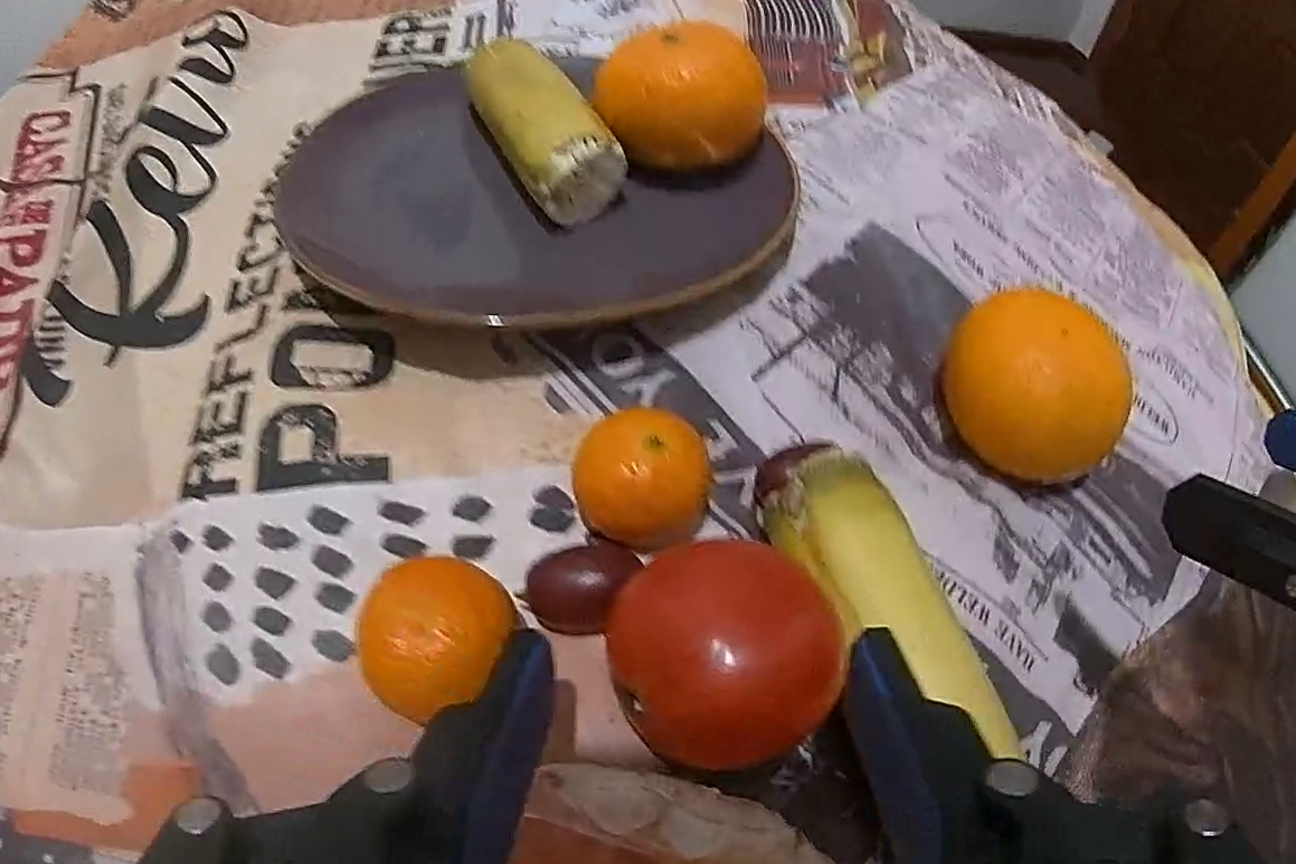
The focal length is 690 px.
Compared to the dark purple plate at 401,205, is the tomato at 725,644 more to the left or to the right in this photo? -> right
is the tomato at 725,644 farther from the camera than the dark purple plate at 401,205 or closer? one word please -> closer
If the orange at 1036,381 stays put, which way does the dark purple plate at 401,205 go to reach it, right or left? -> right
Taking the tomato at 725,644 as the reference, is the orange at 1036,381 closer or farther from the camera's point of view? -> farther
Is the tomato at 725,644 small enough across to fit between gripper fingers set to 10 cm? Reply YES or NO. -> YES
Up or down in the image: which way must the dark purple plate at 401,205 move to reach the orange at 1036,381? -> down
The dark purple plate at 401,205 won't move. To reach it, does the tomato at 725,644 go up or down in the image? -> up
